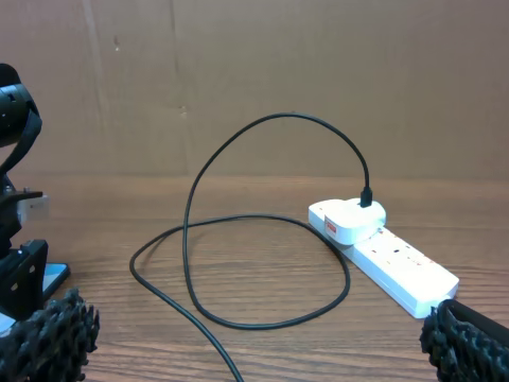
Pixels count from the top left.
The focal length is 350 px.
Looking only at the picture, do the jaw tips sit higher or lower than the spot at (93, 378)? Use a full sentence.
The jaw tips are higher in the picture.

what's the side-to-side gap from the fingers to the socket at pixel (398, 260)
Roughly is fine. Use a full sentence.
The lateral move that lines the hand up with the socket at pixel (398, 260) is 137 millimeters right.

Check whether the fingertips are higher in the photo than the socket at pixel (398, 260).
No.

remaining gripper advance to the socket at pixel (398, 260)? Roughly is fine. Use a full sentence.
In the pointing direction, the distance still to close between the jaws and the socket at pixel (398, 260) is 233 millimeters.

